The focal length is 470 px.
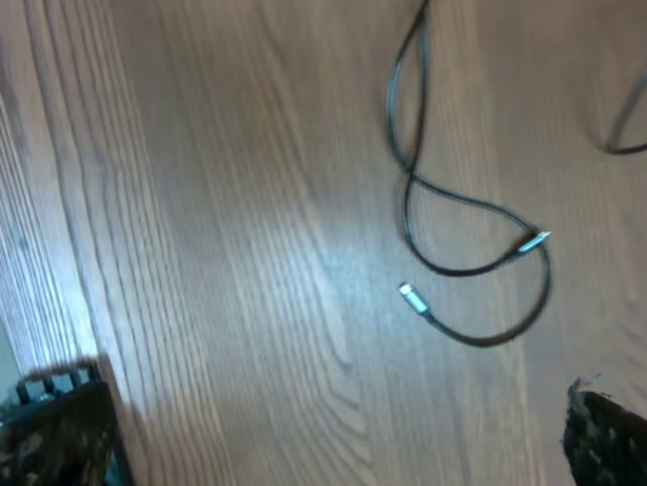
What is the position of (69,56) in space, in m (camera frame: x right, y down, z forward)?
(-0.189, -0.139, 0.354)

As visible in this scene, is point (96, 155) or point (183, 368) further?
point (183, 368)

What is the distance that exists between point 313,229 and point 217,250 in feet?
0.262

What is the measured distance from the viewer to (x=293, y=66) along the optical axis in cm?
37.0

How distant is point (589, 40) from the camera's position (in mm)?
389

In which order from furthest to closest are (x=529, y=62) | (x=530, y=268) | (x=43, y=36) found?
(x=530, y=268)
(x=529, y=62)
(x=43, y=36)

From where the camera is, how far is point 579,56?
0.390 m

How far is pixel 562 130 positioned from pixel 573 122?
13mm

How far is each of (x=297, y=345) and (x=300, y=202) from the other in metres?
0.122

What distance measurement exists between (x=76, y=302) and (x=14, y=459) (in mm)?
344

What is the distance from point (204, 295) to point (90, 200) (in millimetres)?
114

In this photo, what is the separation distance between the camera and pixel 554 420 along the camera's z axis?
436 mm

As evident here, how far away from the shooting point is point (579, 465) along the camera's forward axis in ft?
0.287

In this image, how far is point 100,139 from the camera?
36.4cm

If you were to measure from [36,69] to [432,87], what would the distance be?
0.998ft

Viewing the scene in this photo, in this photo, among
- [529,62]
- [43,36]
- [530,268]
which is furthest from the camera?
[530,268]

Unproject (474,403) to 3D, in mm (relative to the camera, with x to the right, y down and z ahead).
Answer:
(142, 150, 424)

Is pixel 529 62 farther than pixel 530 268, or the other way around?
pixel 530 268

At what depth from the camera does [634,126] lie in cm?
40.4

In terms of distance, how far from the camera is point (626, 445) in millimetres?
73

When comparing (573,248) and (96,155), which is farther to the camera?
(573,248)

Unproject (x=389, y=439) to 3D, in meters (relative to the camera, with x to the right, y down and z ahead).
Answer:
(0.061, 0.180, 0.421)

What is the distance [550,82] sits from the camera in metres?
0.391
